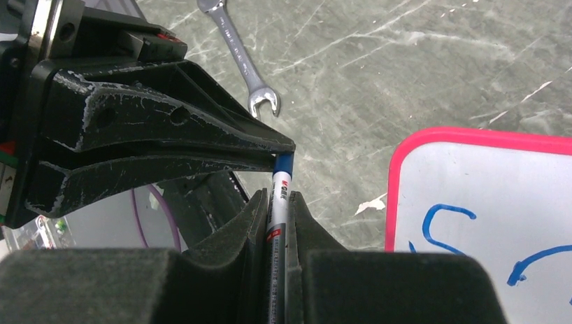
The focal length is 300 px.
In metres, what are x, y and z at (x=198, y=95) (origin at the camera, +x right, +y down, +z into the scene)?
(-0.045, -0.035, 0.158)

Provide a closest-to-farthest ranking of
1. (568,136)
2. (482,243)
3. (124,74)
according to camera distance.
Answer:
(124,74) → (482,243) → (568,136)

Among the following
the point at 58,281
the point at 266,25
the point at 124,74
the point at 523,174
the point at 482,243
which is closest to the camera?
the point at 58,281

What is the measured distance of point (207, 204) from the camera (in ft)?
1.38

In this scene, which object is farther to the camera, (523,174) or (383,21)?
(383,21)

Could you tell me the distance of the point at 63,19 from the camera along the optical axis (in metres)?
0.09

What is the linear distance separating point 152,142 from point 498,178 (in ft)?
0.51

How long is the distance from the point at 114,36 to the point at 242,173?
279mm

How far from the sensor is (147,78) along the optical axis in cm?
12.9

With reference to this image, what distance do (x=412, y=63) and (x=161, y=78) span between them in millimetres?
257

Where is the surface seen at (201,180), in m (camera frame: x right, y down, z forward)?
(-0.117, 0.026, 0.421)

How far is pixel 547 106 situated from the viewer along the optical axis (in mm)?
257

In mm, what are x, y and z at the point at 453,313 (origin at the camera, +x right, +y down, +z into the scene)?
(17, 15, 30)

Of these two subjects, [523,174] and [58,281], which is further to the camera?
[523,174]

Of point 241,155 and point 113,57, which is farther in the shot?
point 241,155

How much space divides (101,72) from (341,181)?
0.28 meters

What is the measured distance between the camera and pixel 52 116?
0.290 feet

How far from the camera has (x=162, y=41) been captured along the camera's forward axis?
14.2 cm

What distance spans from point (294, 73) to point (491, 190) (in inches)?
10.64

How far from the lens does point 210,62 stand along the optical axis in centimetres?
42.5

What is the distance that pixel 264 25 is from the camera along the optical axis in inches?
15.24

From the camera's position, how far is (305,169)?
0.36 metres

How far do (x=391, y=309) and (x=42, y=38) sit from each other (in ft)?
0.36
